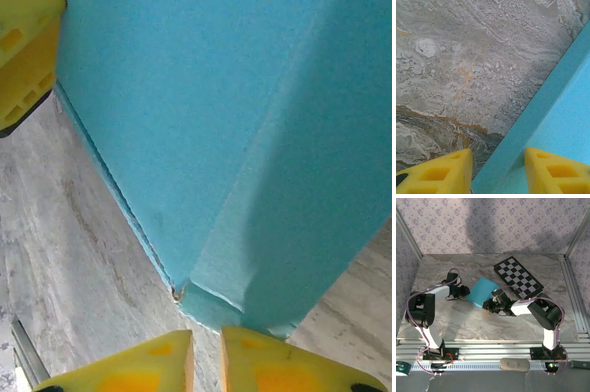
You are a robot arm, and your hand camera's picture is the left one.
camera to the spot at pixel 327,185 distance pls
(in centimeters) Number only. Answer: 6.7
Compute the depth of the spot at pixel 48,358 in camera coordinates. (in centimeters) Number only. Answer: 38.5
distance from camera to the spot at pixel 157,61 in centimeters? Number only. Answer: 9.9
Depth estimate for the spot at pixel 136,303, please. (in centimeters) Number only. Answer: 19.3
distance from camera to the spot at pixel 136,193 in centimeters? Number only. Answer: 11.7
Depth of the spot at pixel 122,8 from the viewer in centimeters? Number only. Answer: 11.1
If I'm looking through this camera, how far away is the spot at pixel 338,349 in centimeters? Number only. Answer: 9.5
